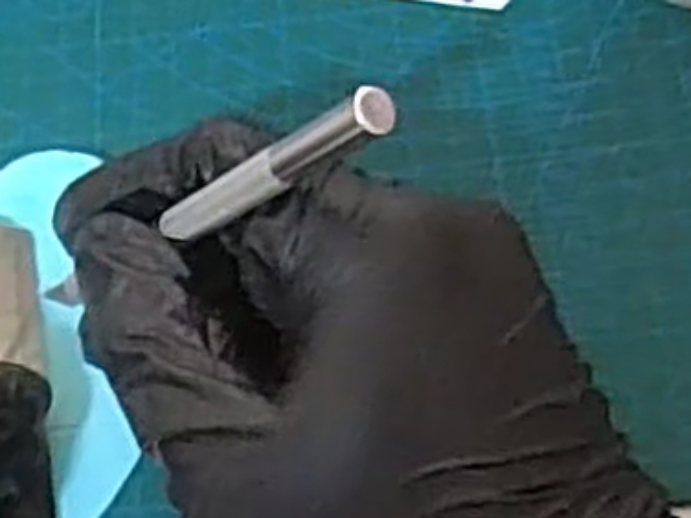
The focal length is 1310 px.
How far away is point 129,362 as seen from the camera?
238 mm

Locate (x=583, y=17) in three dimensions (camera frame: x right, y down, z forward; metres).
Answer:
(0.062, -0.063, 0.341)

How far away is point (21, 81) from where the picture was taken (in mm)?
343

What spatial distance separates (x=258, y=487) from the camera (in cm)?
21.9

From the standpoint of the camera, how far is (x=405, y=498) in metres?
0.210

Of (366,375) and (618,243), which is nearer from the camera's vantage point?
(366,375)

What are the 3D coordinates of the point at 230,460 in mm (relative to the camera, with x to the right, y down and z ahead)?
(-19, 34, 221)

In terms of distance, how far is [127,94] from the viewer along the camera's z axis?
0.339 meters

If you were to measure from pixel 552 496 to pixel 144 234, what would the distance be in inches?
3.60

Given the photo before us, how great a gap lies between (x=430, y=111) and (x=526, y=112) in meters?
0.024

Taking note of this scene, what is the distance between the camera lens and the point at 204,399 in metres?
0.226

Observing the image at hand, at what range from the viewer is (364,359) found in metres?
0.215

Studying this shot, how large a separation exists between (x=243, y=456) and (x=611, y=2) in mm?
180

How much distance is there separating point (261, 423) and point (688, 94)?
0.164m

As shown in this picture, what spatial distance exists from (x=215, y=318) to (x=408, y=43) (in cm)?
12.9

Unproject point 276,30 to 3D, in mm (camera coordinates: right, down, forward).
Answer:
(-18, -61, 348)

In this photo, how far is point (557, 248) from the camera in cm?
31.2

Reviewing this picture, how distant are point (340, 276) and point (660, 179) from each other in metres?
0.127

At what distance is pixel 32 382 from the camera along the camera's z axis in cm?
27.7
